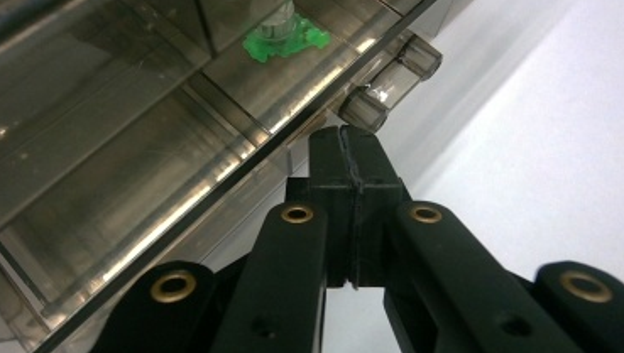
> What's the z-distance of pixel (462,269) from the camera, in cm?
Pixel (462,269) sits about 6.2 cm away.
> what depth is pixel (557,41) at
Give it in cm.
The depth is 17.8 cm.
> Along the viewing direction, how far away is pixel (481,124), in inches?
The depth is 6.3 in.
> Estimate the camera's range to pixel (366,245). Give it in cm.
It's roughly 8.6 cm from the lens.
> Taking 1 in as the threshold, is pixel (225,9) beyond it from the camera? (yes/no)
yes
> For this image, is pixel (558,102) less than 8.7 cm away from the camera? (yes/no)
no
